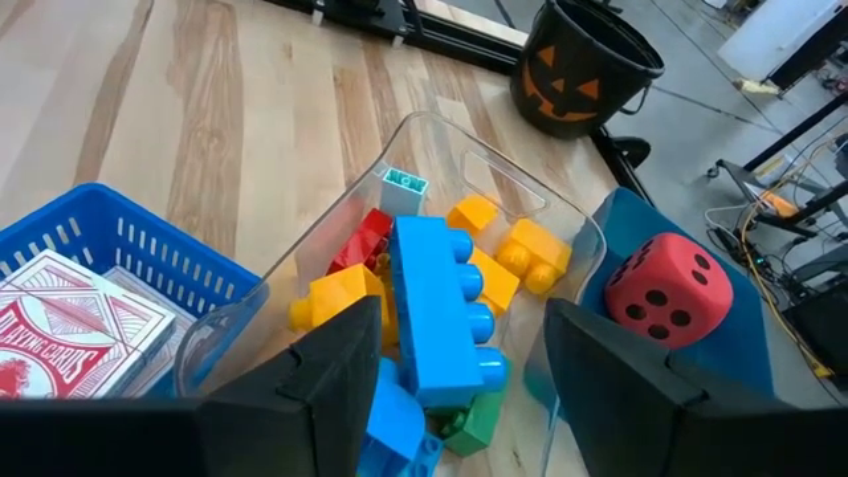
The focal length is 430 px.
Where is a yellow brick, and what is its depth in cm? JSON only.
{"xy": [472, 213], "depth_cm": 38.9}
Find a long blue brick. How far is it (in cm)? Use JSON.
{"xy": [455, 370], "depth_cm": 24.3}
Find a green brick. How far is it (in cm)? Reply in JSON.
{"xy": [469, 431], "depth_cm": 25.7}
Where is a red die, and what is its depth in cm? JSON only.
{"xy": [669, 290], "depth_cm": 37.4}
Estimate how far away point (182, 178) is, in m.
0.321
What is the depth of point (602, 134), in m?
0.645
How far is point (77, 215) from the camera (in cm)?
22.5
